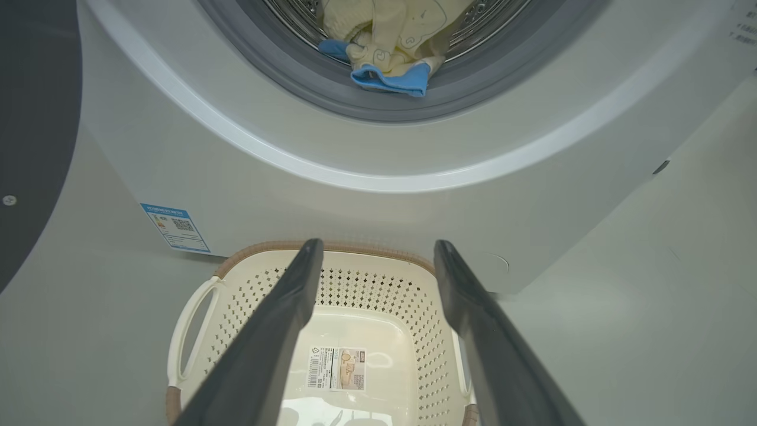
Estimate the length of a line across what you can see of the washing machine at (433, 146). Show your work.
Physical size ≈ 57.6 cm
Edge pixels: (101, 146), (676, 146)
Size in pixels = 676 - 101 = 575 px
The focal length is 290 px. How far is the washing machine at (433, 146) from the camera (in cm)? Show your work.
Distance = focal length × physical size / size in pixels = 290 × 57.6 / 575 = 29.1 cm
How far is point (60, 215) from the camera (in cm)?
47.9
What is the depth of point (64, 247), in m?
0.451
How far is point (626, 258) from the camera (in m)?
0.606
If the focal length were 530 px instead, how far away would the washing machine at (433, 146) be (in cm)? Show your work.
Distance = focal length × physical size / size in pixels = 530 × 57.6 / 575 = 53.1 cm
